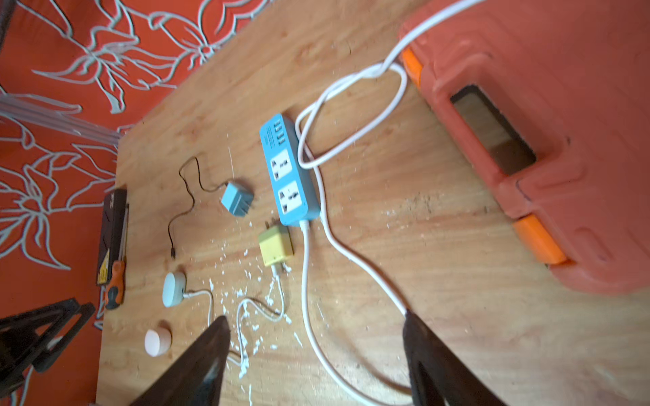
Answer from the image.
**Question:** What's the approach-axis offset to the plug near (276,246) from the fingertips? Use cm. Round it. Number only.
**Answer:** 20

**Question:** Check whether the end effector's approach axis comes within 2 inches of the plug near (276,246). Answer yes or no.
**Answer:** no

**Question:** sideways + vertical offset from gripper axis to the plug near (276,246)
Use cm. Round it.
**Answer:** left 6, then down 12

